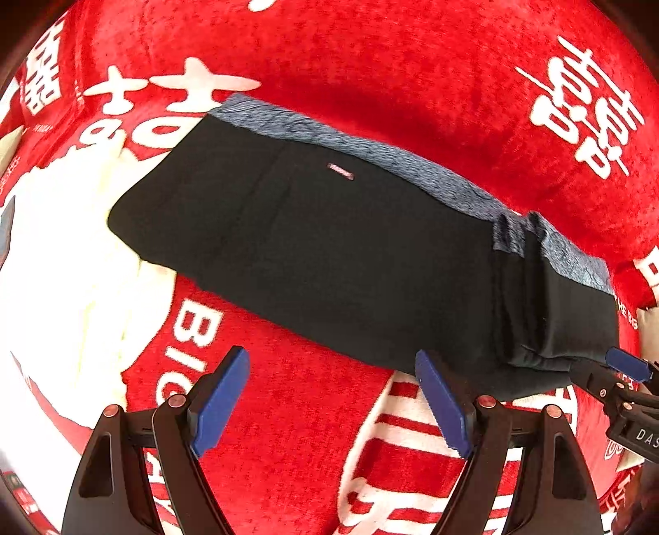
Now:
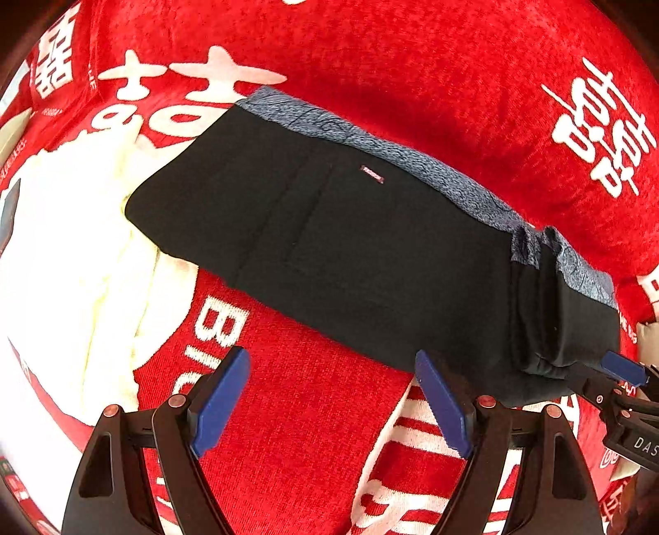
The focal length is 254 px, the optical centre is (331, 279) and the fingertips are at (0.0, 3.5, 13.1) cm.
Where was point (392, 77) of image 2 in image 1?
[361, 73]
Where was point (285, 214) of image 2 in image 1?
[254, 217]
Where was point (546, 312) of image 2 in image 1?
[533, 302]
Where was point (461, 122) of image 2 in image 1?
[434, 112]
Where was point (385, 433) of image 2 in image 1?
[366, 430]
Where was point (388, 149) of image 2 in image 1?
[356, 145]
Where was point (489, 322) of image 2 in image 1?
[472, 314]
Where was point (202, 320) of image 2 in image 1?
[180, 322]
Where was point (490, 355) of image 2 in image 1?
[475, 349]
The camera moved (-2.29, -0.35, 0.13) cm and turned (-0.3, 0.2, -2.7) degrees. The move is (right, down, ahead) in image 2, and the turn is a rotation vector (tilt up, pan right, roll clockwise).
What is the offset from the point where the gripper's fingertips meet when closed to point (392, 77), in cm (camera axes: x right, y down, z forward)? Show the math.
Match in image 1: (361, 73)
Lens distortion: too large to triangulate
Depth by eye: about 19.5 cm
Right of the camera: about 6.3 cm
Down from the camera: about -21.0 cm
Offset = (right, down, depth) - fingertips = (6.3, -21.0, 19.5) - (0.0, 3.5, 13.1) = (6.3, -24.5, 6.4) cm
Between the fingers? no
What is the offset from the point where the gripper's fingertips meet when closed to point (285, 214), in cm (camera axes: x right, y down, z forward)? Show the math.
Match in image 1: (254, 217)
Lens distortion: too large to triangulate
Depth by eye: about 18.1 cm
Right of the camera: about -3.4 cm
Down from the camera: about -4.8 cm
Offset = (right, down, depth) - fingertips = (-3.4, -4.8, 18.1) - (0.0, 3.5, 13.1) = (-3.4, -8.3, 5.0) cm
Between the fingers? no
